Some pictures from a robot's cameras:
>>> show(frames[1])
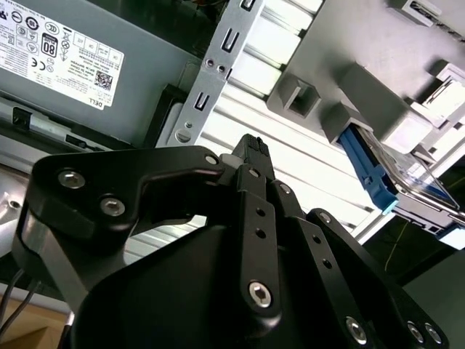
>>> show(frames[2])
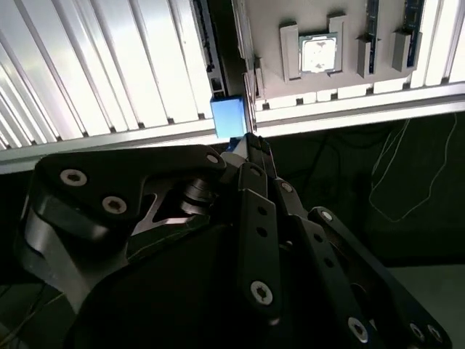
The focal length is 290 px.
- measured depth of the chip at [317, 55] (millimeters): 290
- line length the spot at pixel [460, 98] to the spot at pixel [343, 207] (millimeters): 1230
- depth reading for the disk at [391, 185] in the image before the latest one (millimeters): 232
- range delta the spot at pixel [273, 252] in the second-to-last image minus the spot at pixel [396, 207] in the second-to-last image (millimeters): -154
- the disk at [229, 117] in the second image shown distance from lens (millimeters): 185
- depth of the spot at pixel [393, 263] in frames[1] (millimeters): 1705
